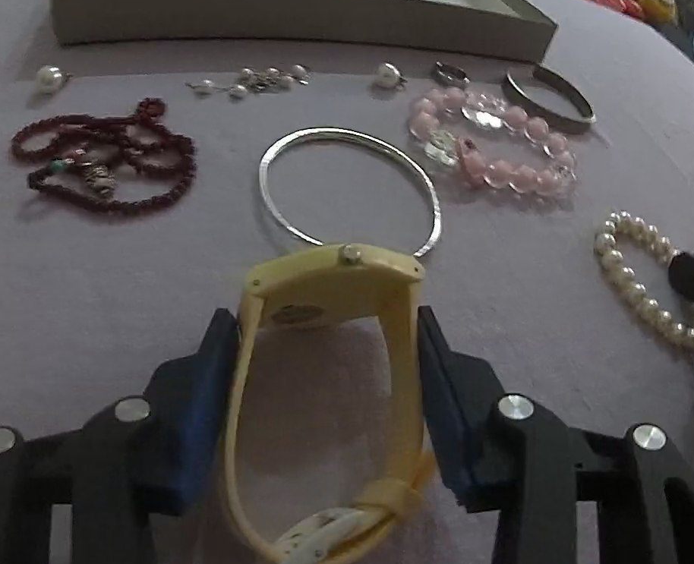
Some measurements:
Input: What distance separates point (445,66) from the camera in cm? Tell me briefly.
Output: 25.1 centimeters or so.
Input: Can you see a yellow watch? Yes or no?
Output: Yes
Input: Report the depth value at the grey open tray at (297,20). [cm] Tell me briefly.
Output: Roughly 22.6 centimeters.
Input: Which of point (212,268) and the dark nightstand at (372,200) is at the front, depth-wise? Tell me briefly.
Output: The camera can't see the dark nightstand from here.
